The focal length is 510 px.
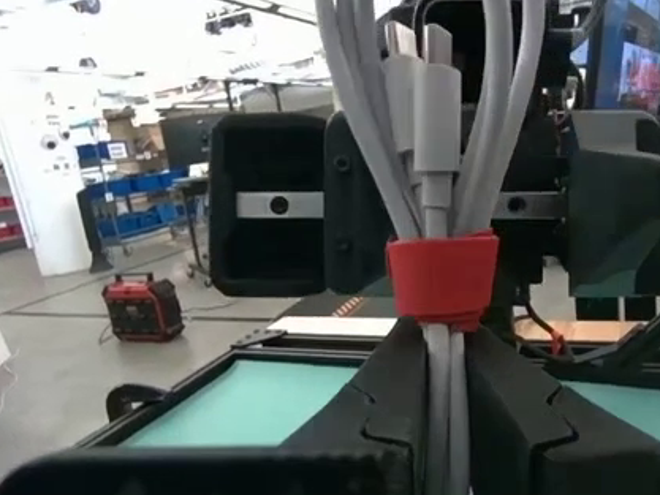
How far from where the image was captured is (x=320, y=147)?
0.172m

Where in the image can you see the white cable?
(428, 136)

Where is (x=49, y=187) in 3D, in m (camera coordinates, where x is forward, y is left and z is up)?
(5.872, 2.960, 0.641)

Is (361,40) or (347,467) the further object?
(361,40)

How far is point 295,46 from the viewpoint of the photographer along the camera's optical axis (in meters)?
5.708

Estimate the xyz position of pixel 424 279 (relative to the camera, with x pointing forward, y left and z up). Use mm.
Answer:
(92, -17, -6)

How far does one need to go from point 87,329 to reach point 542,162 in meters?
4.706

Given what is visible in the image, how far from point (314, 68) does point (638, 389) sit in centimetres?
564.6

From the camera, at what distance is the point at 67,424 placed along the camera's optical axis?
286.5 centimetres

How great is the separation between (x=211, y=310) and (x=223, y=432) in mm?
3861

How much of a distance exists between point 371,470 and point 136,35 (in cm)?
651.6

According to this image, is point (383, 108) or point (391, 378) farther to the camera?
point (383, 108)

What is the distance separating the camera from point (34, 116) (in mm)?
5729

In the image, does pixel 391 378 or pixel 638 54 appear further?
pixel 638 54

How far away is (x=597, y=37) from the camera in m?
0.695

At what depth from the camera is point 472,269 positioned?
0.300ft

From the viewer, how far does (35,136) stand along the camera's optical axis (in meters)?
5.754

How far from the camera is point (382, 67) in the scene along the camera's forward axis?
0.100 m
